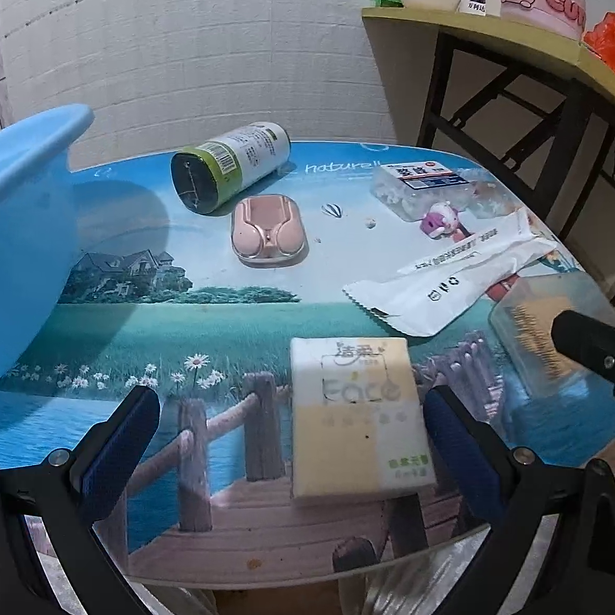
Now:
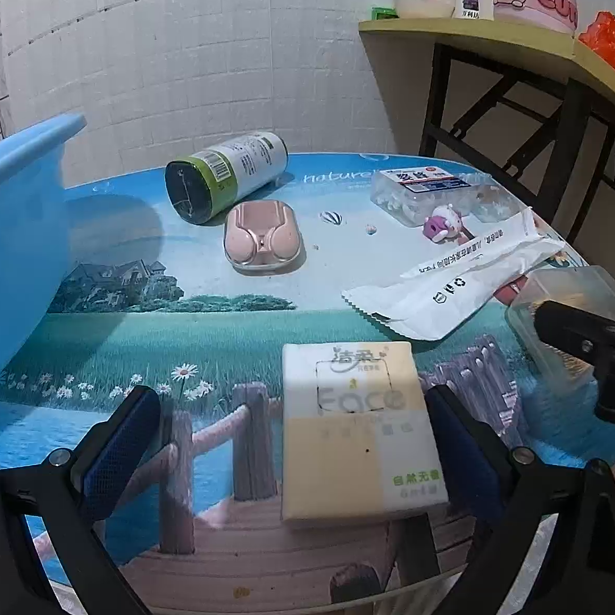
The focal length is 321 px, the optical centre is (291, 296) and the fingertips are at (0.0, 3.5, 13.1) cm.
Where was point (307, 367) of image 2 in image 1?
[313, 360]
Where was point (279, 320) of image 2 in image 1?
[284, 312]
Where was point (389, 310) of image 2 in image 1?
[387, 305]
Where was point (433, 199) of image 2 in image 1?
[431, 195]
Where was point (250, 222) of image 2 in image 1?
[257, 217]
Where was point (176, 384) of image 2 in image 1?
[189, 373]
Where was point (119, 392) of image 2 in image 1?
[134, 382]
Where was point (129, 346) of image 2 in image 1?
[142, 337]
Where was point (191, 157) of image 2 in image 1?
[197, 149]
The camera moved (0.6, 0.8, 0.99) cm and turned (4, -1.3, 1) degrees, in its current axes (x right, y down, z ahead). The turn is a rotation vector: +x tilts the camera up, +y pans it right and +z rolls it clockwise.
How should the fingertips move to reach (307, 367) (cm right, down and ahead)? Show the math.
Same point in image 1: (313, 360)
Lens distortion: small
With the camera's turn undone = (313, 360) rotated by (-4, 1.3, -1) degrees = (322, 383)
Parallax in y = 383 − 367 = 16 px
Pixels from centre = 383 − 296 = 87 px
Depth = (focal length × move down − pixels from centre × move ahead) / parallax = (321 × 0.8 − 87 × 0.99) / 16 = (256.8 − 86.13) / 16 = 170.67 / 16 = 10.7 cm
Right of the camera = (x − centre x) × depth / focal length = (307 − 291) × 10.7 / 321 = 0.5 cm
Down from the camera = (y − centre y) × depth / focal length = (367 − 296) × 10.7 / 321 = 2.4 cm
Offset = (right, down, depth) − fingertips = (0.5, 2.4, 10.7) − (0.0, 3.5, 13.1) = (0.5, -1.1, -2.4) cm
Would the fingertips close on that exact spot? maybe
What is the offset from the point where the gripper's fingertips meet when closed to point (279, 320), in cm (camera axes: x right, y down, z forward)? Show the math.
Same point in image 1: (284, 312)
Lens distortion: small
With the camera's turn undone = (284, 312) rotated by (-4, 1.3, -1) degrees = (292, 335)
Parallax in y = 335 − 320 = 15 px
Pixels from centre = 335 − 296 = 39 px
Depth = (focal length × move down − pixels from centre × move ahead) / parallax = (321 × 0.8 − 39 × 0.99) / 15 = (256.8 − 38.61) / 15 = 218.19 / 15 = 14.5 cm
Right of the camera = (x − centre x) × depth / focal length = (279 − 291) × 14.5 / 321 = -0.5 cm
Down from the camera = (y − centre y) × depth / focal length = (320 − 296) × 14.5 / 321 = 1.1 cm
Offset = (right, down, depth) − fingertips = (-0.5, 1.1, 14.5) − (0.0, 3.5, 13.1) = (-0.5, -2.4, 1.4) cm
Would the fingertips close on that exact spot? no
